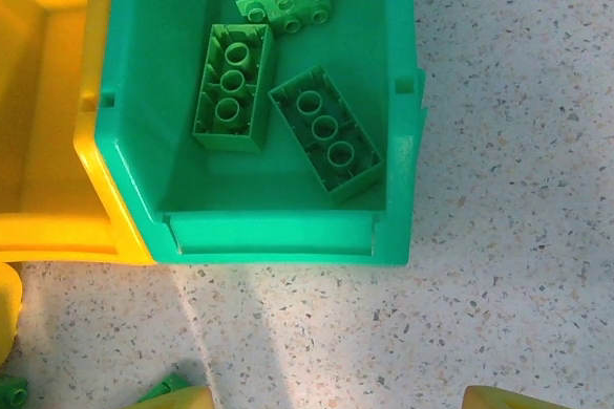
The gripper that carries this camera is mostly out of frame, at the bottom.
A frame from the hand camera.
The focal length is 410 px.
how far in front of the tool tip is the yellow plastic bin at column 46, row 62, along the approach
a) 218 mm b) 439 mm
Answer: a
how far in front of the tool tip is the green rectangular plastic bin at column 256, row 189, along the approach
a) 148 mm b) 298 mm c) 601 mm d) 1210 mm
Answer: a
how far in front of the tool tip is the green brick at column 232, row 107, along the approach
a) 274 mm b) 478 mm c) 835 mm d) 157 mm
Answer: d
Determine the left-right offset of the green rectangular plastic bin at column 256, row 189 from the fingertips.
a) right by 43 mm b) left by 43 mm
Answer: b
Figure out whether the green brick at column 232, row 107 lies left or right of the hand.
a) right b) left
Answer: b
